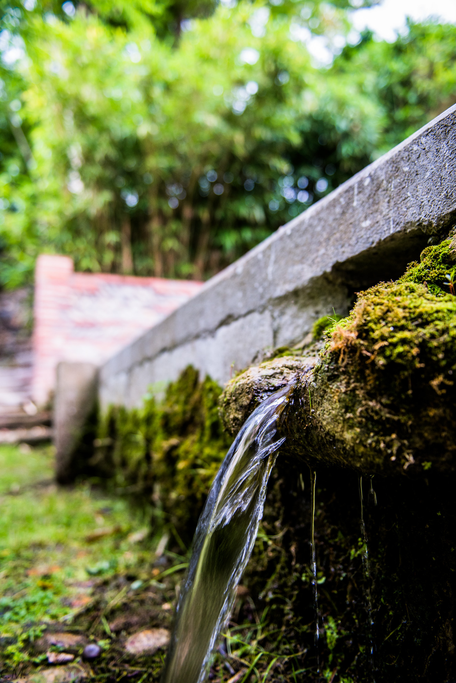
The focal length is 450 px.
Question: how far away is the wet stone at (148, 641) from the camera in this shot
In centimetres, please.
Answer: roughly 98.5 centimetres

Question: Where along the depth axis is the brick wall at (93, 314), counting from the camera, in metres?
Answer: roughly 3.286 metres

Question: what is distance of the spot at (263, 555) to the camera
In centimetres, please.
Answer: roughly 99.4 centimetres

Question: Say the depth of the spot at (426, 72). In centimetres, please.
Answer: roughly 397.1 centimetres

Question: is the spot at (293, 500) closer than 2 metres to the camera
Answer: yep

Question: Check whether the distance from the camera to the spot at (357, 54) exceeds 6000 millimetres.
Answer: nope

